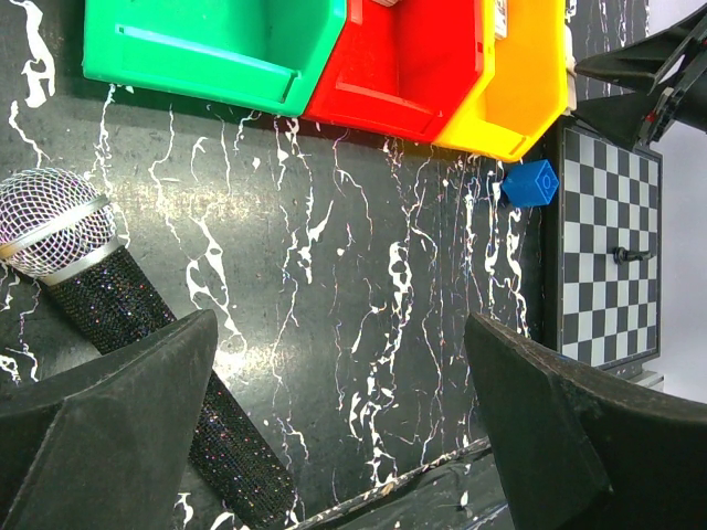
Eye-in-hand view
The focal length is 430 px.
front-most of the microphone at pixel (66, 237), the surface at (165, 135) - the microphone at pixel (66, 237)
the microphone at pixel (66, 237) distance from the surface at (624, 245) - 645 mm
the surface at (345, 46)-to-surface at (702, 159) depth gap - 419 mm
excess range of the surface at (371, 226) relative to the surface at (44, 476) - 285 mm
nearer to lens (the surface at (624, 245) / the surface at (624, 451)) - the surface at (624, 451)
